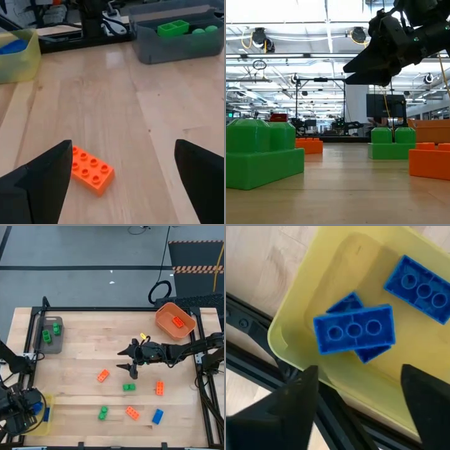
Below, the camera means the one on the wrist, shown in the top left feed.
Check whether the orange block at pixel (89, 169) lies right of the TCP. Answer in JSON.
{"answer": false}
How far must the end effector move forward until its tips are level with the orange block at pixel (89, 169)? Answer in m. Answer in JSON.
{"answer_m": 0.098}
